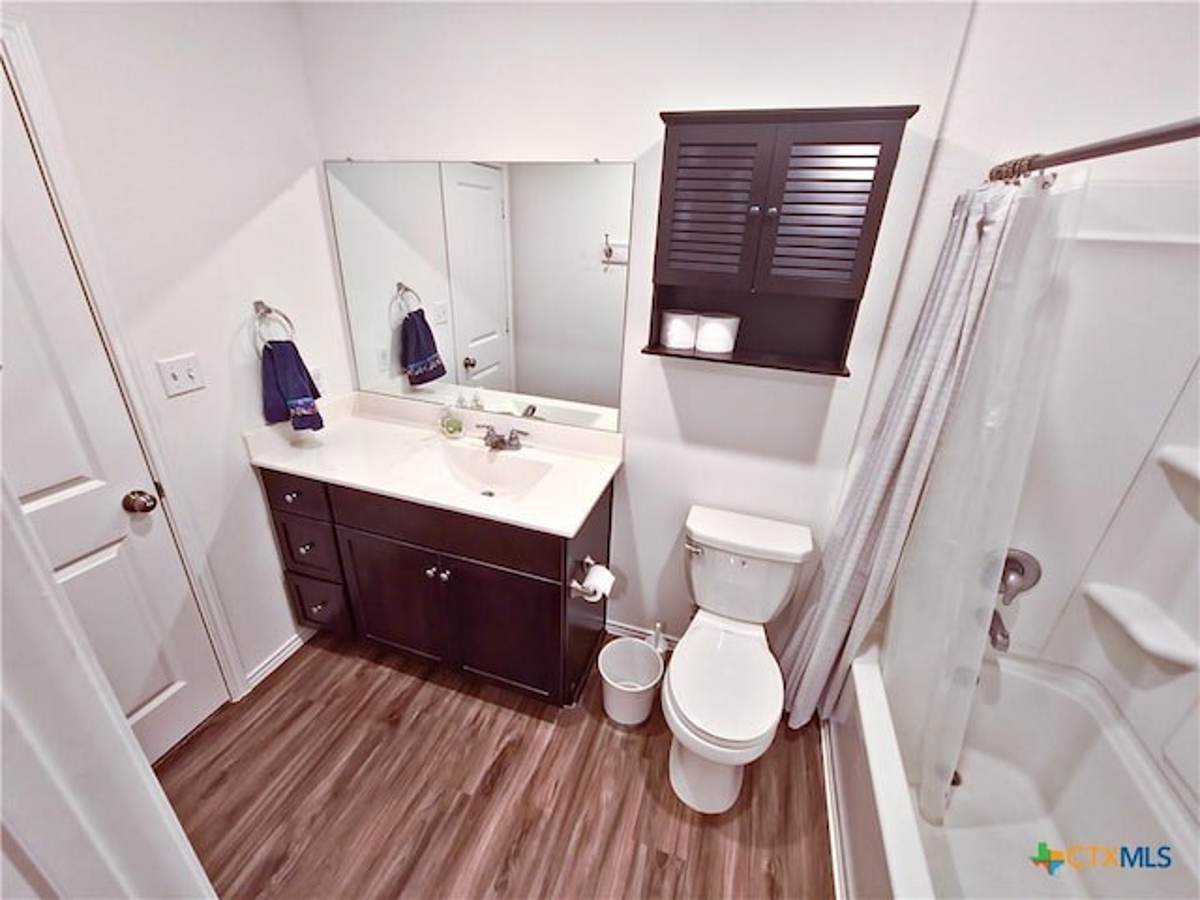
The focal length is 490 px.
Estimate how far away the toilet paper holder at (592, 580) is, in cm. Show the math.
Opposite edges: (603, 564), (584, 600)
Physical size ≈ 13.2 cm
Apparent size = √((603 − 584)² + (600 − 564)²) = 41 px
Distance = focal length × physical size / apparent size = 490 × 13.2 / 41 = 157.8 cm
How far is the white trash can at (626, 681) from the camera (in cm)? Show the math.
Opposite edges: (630, 636), (630, 727)
Physical size ≈ 33.8 cm
Apparent size = 727 − 636 = 91 px
Distance = focal length × physical size / apparent size = 490 × 33.8 / 91 = 182.0 cm
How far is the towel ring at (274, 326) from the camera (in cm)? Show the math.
Opposite edges: (260, 299), (260, 354)
Physical size ≈ 18.4 cm
Apparent size = 354 − 299 = 55 px
Distance = focal length × physical size / apparent size = 490 × 18.4 / 55 = 163.9 cm
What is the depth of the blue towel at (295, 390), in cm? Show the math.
Opposite edges: (287, 339), (294, 429)
Physical size ≈ 30.6 cm
Apparent size = √((294 − 287)² + (429 − 339)²) = 90 px
Distance = focal length × physical size / apparent size = 490 × 30.6 / 90 = 166.6 cm
